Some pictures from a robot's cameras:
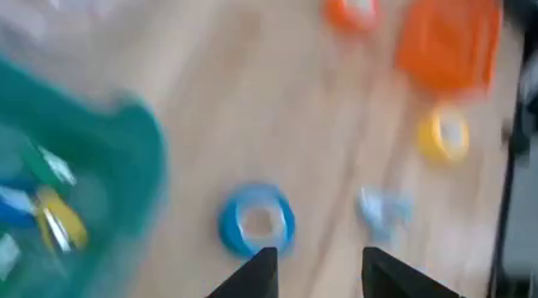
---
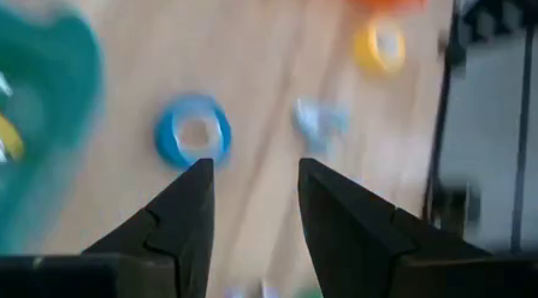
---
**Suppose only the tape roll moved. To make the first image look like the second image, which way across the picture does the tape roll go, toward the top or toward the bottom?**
toward the top

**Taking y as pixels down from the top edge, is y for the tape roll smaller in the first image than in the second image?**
no

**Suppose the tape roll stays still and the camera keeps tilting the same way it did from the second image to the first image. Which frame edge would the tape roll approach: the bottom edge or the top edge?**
the bottom edge

